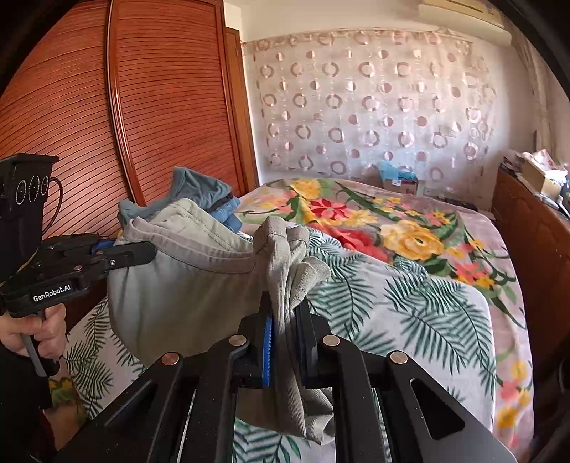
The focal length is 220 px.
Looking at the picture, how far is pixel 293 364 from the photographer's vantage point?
0.089 m

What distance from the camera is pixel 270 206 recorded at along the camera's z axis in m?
1.085

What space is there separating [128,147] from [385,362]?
970mm

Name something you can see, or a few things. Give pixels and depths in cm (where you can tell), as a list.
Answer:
- pants (185, 284): 16.3 cm
- wooden wardrobe doors (106, 125)

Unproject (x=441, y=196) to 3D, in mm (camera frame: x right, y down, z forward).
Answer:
(1355, -402, 1503)

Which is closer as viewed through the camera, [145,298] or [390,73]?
[145,298]

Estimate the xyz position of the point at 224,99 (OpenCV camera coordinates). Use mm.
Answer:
(-332, -816, 1026)

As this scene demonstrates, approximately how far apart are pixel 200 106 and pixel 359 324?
1144 millimetres

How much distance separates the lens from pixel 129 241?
0.156 meters

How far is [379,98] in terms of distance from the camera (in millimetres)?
1392

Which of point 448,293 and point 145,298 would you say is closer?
point 145,298

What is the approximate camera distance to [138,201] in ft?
2.465

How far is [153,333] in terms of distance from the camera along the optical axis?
0.145m

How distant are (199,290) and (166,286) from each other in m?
0.029

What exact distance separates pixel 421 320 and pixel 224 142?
4.034 ft

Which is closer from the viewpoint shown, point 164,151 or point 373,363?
point 373,363

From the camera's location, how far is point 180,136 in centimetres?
85.6

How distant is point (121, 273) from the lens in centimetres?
14.9
